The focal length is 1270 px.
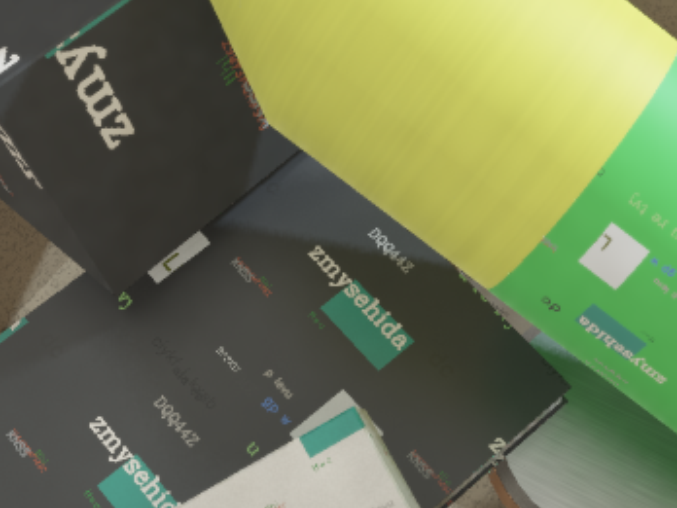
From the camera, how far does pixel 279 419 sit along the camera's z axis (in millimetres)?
405

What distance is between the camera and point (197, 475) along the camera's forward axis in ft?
1.31

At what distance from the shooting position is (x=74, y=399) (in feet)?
1.36

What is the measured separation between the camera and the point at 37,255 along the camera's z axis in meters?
0.56

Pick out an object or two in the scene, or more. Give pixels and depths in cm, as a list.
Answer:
- bottle (627, 203): 31.5 cm
- box (80, 67): 36.9 cm

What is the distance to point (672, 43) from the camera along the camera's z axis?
13.25 inches

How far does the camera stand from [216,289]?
0.43 metres

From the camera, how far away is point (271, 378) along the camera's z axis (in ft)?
1.35

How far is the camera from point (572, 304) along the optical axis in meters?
0.33
